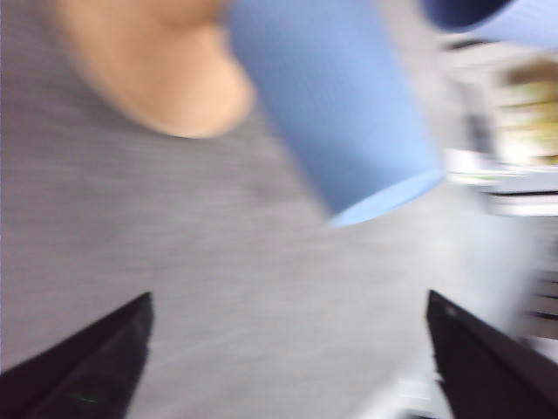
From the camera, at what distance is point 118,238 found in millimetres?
241

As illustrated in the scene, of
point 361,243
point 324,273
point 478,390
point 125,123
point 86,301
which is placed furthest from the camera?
point 361,243

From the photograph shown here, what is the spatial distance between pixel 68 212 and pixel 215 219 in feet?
0.352

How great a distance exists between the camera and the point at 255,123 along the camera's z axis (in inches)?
13.68

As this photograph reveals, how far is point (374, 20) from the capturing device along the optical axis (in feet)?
0.542

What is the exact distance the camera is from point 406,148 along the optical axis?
0.159m

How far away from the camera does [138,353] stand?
10.9cm

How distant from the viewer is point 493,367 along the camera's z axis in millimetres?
87

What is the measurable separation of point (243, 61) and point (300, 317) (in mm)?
275

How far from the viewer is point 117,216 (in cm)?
24.1

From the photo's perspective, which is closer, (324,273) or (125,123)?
(125,123)

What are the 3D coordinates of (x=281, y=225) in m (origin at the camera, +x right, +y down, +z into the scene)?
(-0.009, 0.016, 0.371)

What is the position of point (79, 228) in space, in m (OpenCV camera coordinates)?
(-0.118, 0.011, 0.223)

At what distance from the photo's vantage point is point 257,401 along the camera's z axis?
33.1 cm

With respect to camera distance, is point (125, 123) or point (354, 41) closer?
point (354, 41)

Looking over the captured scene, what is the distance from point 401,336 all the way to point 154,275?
0.418 meters

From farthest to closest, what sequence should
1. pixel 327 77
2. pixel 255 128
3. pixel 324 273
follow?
pixel 324 273
pixel 255 128
pixel 327 77

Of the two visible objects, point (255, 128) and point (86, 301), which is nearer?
point (86, 301)

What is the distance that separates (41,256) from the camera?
20.7cm

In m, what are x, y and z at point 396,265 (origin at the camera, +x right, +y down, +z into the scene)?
(0.154, 0.082, 0.574)

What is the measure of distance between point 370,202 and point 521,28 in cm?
11.4

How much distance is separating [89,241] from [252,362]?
17.1 cm

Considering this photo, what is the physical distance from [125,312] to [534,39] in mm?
224
